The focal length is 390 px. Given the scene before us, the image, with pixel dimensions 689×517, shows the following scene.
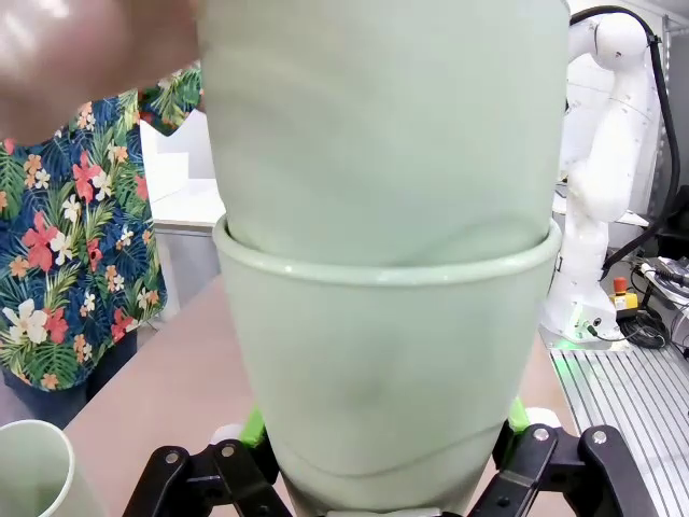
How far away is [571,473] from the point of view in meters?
0.079

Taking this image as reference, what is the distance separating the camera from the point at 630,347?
2.504ft

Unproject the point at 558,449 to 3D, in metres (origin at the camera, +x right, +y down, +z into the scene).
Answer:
(0.055, 0.048, 0.084)

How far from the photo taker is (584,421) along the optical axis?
22.40 inches

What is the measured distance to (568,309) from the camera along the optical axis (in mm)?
789

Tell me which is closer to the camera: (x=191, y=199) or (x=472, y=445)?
(x=472, y=445)

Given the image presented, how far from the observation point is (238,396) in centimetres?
44.7

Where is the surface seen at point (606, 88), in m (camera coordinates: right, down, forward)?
(2.468, -1.678, 2.852)

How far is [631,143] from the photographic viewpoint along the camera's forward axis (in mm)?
611

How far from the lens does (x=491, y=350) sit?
0.067 meters

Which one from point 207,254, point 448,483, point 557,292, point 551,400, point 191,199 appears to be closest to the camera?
point 448,483

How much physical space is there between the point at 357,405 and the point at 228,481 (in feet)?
0.139

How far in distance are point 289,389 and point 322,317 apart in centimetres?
2.1

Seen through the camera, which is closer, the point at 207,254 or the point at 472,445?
the point at 472,445

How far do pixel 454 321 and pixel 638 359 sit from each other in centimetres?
96.7

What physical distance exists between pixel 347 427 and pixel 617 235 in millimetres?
2340

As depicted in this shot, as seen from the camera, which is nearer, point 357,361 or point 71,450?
point 357,361

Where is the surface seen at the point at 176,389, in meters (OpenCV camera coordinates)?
(-0.217, 0.157, 0.449)

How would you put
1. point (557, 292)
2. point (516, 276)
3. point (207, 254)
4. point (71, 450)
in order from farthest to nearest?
point (207, 254) > point (557, 292) > point (71, 450) > point (516, 276)

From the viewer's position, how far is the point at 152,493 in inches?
2.88

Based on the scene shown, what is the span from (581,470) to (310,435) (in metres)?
0.070

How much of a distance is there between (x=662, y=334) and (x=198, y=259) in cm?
222.7

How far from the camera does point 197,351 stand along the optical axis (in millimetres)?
525
